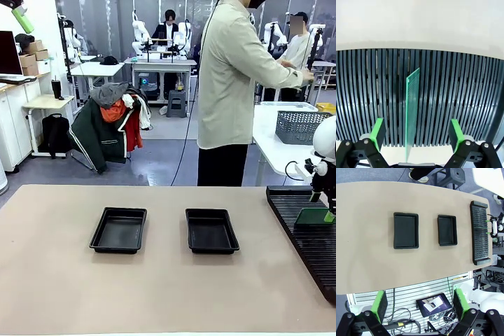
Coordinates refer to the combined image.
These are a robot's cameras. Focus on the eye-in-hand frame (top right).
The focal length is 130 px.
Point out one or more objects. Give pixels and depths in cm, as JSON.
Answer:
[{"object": "black ribbed rack", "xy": [356, 98], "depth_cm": 18.3}]

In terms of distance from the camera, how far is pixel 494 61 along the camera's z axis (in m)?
0.191

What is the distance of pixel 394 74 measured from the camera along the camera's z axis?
0.594 ft

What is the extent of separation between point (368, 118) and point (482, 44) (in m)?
0.242

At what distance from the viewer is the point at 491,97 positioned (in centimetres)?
20.9

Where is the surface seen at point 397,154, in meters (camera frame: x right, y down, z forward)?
(-0.049, 0.157, 0.247)

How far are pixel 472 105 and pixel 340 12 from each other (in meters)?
0.288

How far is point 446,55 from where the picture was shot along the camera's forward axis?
0.184m

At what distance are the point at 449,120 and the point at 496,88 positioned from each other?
0.347 ft

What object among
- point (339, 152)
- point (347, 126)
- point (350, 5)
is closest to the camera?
point (339, 152)

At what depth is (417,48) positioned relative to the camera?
0.195m

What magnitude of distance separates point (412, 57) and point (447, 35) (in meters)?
0.072

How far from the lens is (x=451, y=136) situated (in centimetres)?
12.3

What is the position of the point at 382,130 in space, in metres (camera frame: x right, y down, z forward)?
(-0.040, 0.049, 0.122)

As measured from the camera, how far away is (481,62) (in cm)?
18.9

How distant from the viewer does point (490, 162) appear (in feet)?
0.227

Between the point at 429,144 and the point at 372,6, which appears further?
the point at 429,144

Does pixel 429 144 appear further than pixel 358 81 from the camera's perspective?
Yes
